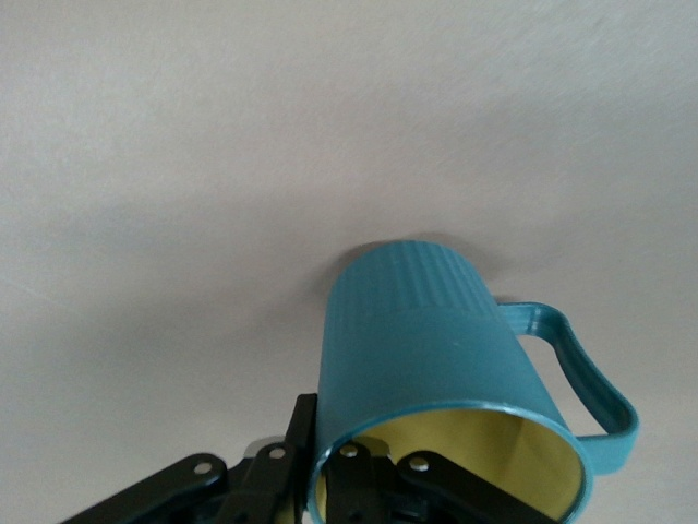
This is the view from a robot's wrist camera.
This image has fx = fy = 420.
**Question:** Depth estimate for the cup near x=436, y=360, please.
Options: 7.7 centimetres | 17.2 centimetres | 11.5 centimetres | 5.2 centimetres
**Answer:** 11.5 centimetres

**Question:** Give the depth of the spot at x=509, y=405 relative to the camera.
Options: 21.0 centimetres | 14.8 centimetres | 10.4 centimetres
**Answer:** 10.4 centimetres

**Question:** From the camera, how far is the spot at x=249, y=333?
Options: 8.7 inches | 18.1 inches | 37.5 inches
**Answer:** 8.7 inches

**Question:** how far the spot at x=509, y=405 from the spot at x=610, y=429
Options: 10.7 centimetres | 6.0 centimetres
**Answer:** 6.0 centimetres

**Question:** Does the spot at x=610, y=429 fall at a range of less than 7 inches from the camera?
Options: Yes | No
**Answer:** Yes

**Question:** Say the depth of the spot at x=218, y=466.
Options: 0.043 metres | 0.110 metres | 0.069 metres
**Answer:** 0.110 metres

